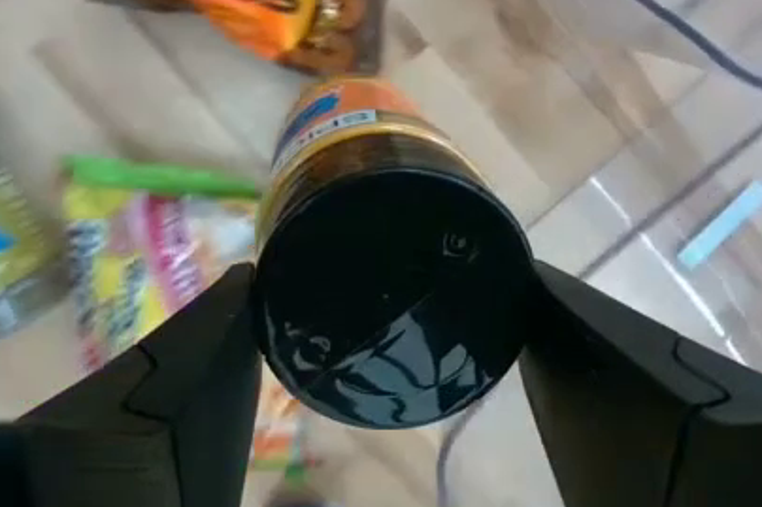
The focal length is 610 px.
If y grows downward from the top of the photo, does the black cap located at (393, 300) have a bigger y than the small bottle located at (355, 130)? yes
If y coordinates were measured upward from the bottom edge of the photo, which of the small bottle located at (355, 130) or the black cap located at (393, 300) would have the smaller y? the black cap
